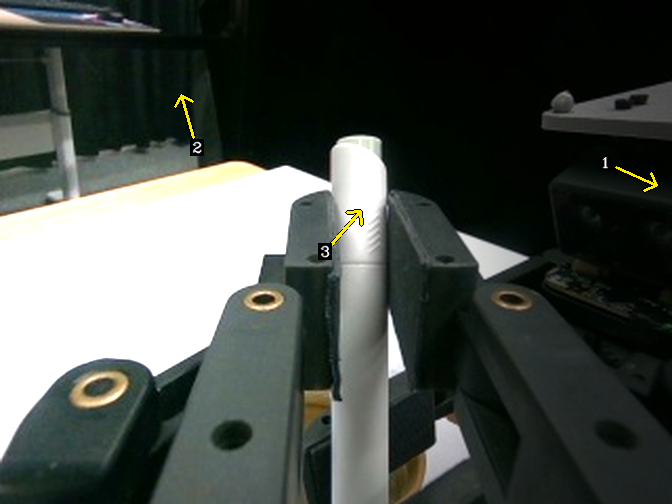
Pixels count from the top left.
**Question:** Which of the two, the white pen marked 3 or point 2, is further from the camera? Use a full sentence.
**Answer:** Depth comparison of the white pen marked 3 and point 2: the farther is point 2.

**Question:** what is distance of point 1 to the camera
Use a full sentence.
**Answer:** The estimated depth of point 1 from the camera is 13.0 cm.

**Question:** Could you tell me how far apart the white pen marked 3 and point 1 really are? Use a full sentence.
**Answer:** The 3D distance between the white pen marked 3 and point 1 comes to 9.3 cm.

